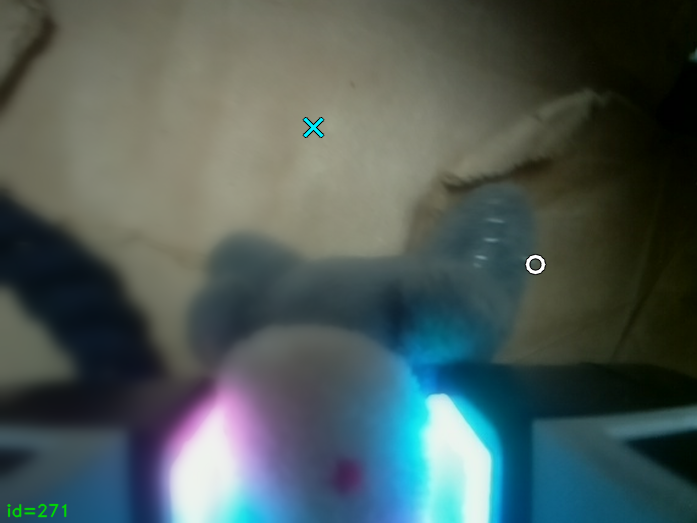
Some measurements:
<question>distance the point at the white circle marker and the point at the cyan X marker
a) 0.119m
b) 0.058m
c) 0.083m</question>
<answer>b</answer>
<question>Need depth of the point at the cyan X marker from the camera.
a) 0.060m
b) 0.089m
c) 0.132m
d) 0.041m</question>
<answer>b</answer>
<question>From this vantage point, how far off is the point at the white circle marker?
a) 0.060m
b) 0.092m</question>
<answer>b</answer>
